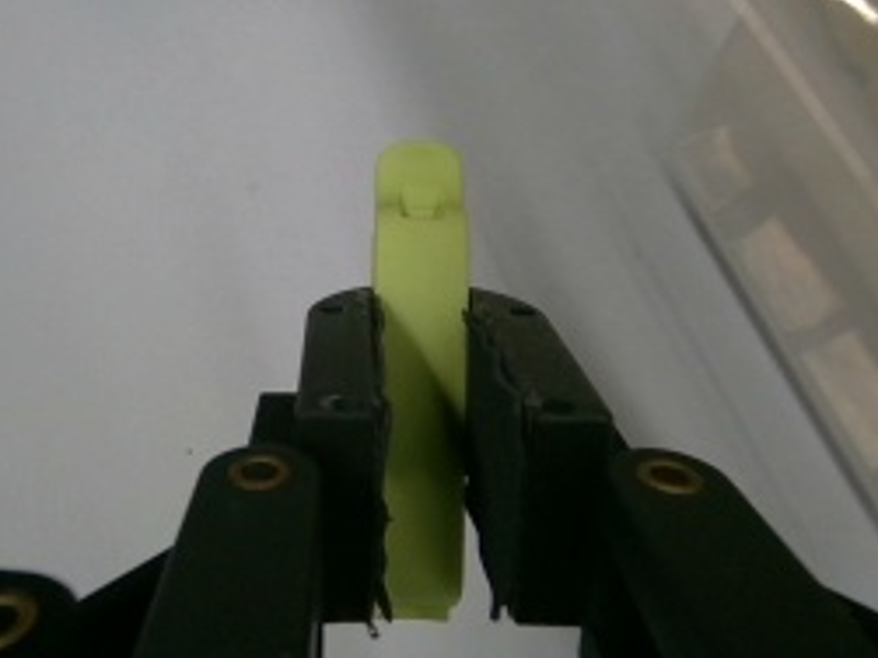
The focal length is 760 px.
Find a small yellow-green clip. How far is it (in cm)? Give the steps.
Pixel: (421, 246)
Edges: (421, 145), (421, 617)
Apparent span = 617 - 145 = 472 px
Real span ≈ 5.5 cm
Depth = focal length · real span / apparent span = 760 · 5.5 / 472 = 8.9 cm
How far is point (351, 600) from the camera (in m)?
0.072
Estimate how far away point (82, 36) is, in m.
0.233
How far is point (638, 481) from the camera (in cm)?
6.6
